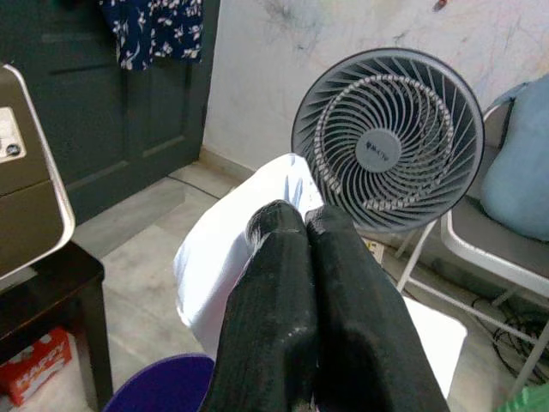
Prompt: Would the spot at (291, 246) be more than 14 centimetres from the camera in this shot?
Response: no

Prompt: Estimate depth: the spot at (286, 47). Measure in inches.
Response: about 49.1 inches

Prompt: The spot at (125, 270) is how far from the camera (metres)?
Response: about 1.042 metres

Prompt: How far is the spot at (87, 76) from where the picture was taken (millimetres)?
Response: about 938 millimetres

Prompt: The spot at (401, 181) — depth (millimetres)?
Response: about 490 millimetres

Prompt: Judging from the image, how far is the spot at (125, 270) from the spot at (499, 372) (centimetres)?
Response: about 113.1 centimetres

